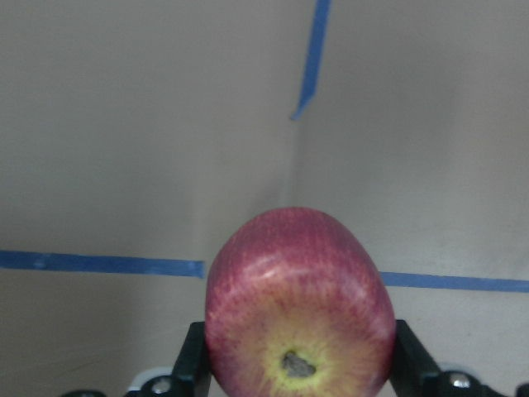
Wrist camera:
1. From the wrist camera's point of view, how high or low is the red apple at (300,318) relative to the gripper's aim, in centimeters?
up by 2.0
